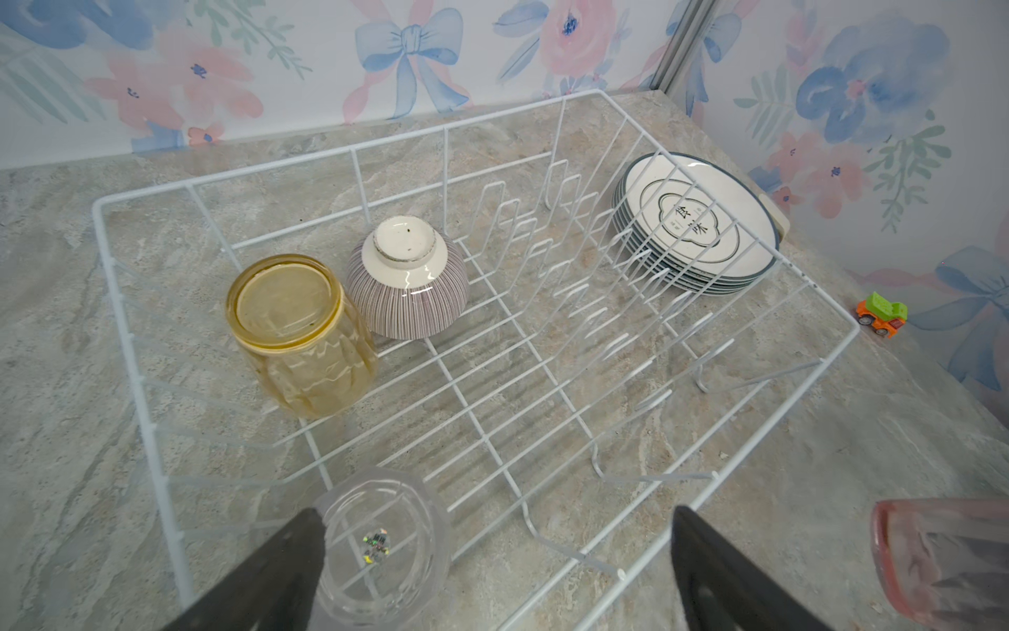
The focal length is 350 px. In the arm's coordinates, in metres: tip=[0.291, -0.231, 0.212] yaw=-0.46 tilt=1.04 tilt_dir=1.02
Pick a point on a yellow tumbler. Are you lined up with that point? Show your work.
Yellow tumbler: pixel (303, 332)
Spot straight below the gripper: (449, 552)
Error right in the image ≈ -0.096 m
Error up in the image ≈ 0.099 m
Image right, in the arm's axes = (cos(yaw), sin(yaw)) = (cos(-0.46), sin(-0.46)) = (0.896, -0.444)
Image up, in the arm's axes = (-sin(yaw), cos(yaw)) = (0.444, 0.896)
Move = error right × image right + error up × image up = -0.096 × (0.896, -0.444) + 0.099 × (0.444, 0.896) = (-0.042, 0.131) m
New position = tip + move = (0.291, -0.231) + (-0.042, 0.131) = (0.249, -0.100) m
Distance to move = √((-0.042)² + 0.131²) = 0.138 m
Lined up (within 0.02 m)? 0.138 ≥ 0.02, so no
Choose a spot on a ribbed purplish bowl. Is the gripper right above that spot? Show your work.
Ribbed purplish bowl: pixel (408, 280)
Spot straight below the gripper: (449, 552)
Error right in the image ≈ -0.048 m
Error up in the image ≈ 0.171 m
Image right, in the arm's axes = (cos(yaw), sin(yaw)) = (cos(-0.46), sin(-0.46)) = (0.896, -0.444)
Image up, in the arm's axes = (-sin(yaw), cos(yaw)) = (0.444, 0.896)
Move = error right × image right + error up × image up = -0.048 × (0.896, -0.444) + 0.171 × (0.444, 0.896) = (0.033, 0.175) m
New position = tip + move = (0.291, -0.231) + (0.033, 0.175) = (0.324, -0.056) m
Distance to move = √(0.033² + 0.175²) = 0.178 m
Lined up (within 0.02 m)? 0.178 ≥ 0.02, so no
